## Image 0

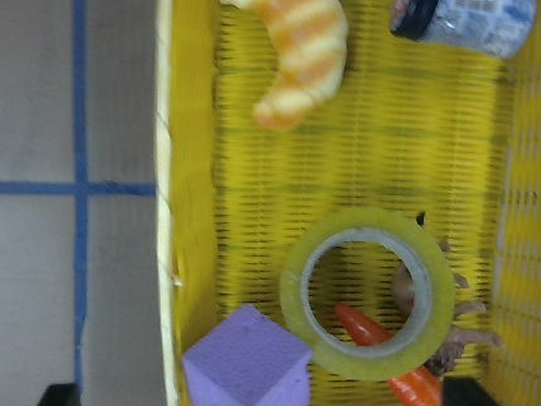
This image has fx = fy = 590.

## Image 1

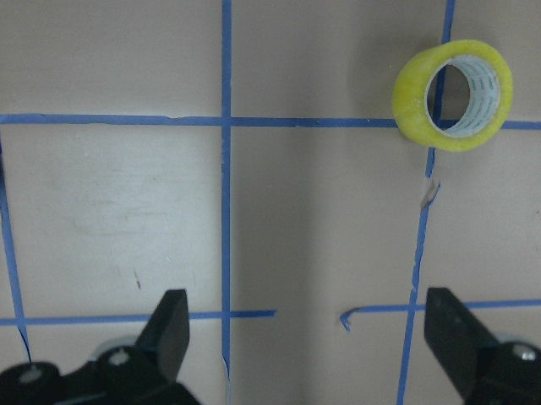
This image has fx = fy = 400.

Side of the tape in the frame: right.
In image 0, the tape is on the right.
